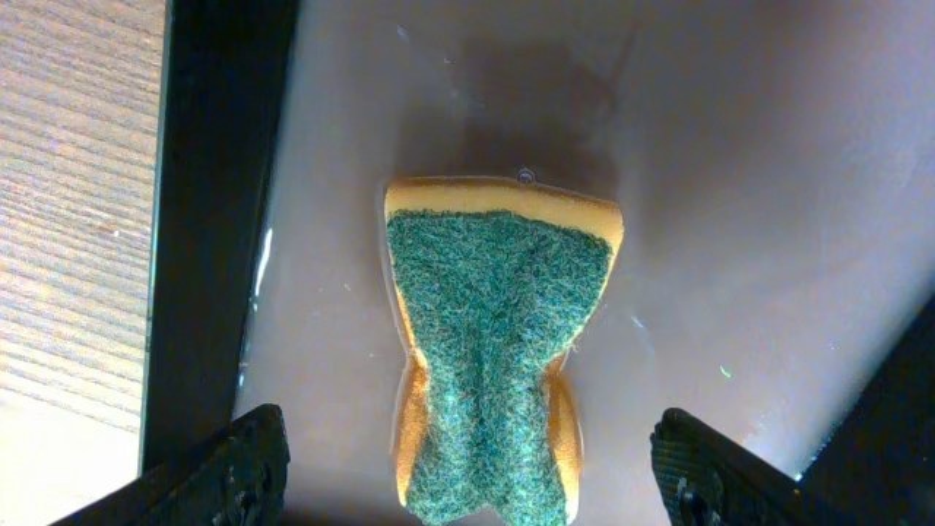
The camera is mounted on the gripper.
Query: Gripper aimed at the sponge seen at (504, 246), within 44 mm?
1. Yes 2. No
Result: 1.
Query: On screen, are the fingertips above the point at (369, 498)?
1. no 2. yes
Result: 2.
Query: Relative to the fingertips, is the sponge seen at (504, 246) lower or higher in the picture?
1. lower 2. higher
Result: 2.
